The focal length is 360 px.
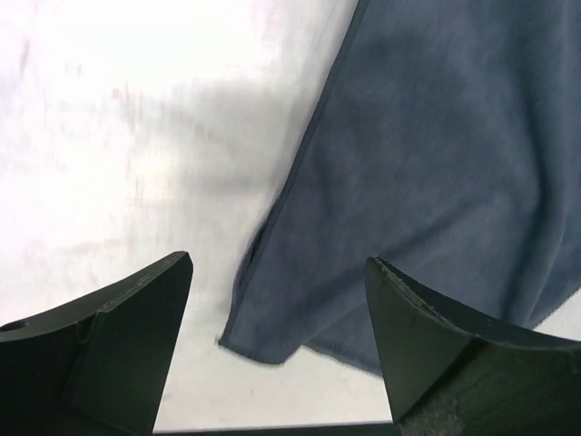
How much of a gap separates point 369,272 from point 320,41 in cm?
14.7

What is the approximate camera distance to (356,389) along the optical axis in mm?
317

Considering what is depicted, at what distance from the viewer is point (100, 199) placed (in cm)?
22.5

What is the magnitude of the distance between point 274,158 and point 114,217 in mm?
110

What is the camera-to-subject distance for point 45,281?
9.36 inches

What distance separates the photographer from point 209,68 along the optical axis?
0.684ft

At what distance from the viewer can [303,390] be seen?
0.307 metres

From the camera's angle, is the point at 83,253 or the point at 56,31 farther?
the point at 83,253

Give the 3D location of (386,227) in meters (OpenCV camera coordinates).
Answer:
(0.070, 0.004, 0.256)

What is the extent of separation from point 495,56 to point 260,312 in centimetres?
23.5

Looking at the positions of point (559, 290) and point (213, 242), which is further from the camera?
point (559, 290)

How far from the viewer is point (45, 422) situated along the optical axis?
68 mm

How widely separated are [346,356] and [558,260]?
19.3cm

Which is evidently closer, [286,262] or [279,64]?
[279,64]

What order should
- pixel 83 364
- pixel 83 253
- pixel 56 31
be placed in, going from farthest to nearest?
pixel 83 253
pixel 56 31
pixel 83 364

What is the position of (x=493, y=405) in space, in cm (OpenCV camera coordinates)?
(3.4, 3.0, 5.8)

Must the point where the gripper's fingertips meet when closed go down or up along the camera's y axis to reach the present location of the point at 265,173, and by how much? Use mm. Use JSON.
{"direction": "up", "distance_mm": 49}

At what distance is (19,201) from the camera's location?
217 mm

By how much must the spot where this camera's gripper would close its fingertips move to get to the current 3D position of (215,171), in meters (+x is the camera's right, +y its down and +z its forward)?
(-0.042, -0.050, 0.081)

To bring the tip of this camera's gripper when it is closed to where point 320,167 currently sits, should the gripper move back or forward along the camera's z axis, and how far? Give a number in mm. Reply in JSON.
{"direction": "forward", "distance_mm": 84}

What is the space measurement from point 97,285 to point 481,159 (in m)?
0.282

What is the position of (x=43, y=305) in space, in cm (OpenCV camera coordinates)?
(-16.9, 5.8, 24.3)

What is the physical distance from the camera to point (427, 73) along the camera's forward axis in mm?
222

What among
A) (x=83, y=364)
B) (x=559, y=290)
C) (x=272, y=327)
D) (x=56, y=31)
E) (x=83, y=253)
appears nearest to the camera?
(x=83, y=364)

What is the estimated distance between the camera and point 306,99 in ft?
0.733

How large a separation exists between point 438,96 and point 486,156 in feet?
0.193

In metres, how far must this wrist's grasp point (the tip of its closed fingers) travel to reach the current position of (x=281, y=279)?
0.112
